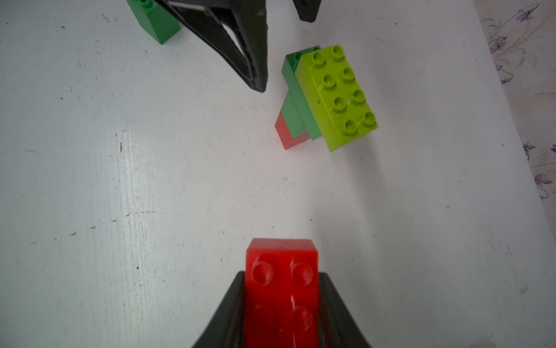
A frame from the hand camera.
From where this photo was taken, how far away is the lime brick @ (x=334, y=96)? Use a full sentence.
In this image, the depth of the lime brick @ (x=334, y=96) is roughly 13.4 cm.
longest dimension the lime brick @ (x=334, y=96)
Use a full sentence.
The longest visible dimension of the lime brick @ (x=334, y=96) is 6.2 cm.
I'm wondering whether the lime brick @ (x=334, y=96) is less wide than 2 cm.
Nope.
